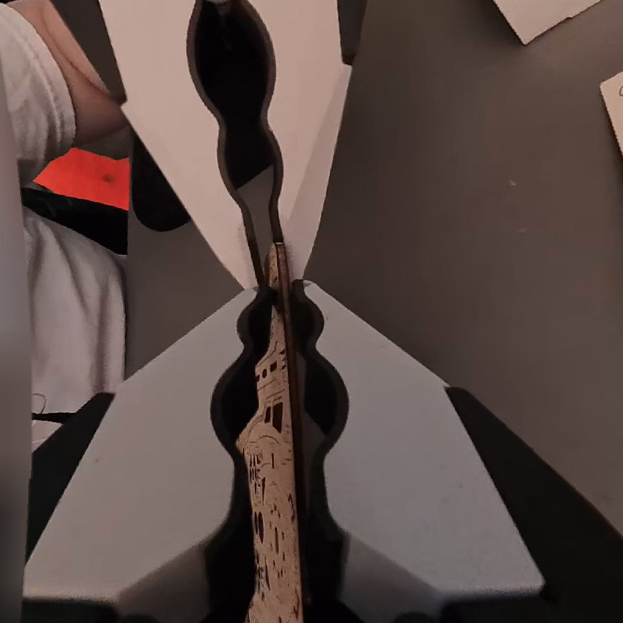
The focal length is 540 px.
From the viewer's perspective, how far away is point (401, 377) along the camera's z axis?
0.325 feet

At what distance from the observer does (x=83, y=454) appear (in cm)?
8.0

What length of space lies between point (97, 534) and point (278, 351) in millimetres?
77

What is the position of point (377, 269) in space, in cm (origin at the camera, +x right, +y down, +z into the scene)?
(3.1, -2.0, 27.0)

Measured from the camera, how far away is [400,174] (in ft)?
0.898

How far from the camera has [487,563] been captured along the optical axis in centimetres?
6.7

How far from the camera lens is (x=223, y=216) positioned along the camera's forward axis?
151 millimetres

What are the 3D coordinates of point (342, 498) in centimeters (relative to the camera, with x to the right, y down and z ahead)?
(0.4, 2.7, 7.5)

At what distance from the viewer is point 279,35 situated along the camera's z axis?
0.145 m

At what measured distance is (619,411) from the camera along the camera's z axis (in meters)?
0.188

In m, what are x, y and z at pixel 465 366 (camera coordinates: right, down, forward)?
(0.063, 0.024, 0.228)

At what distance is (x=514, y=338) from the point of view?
21.7cm

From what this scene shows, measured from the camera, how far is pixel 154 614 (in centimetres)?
6.4
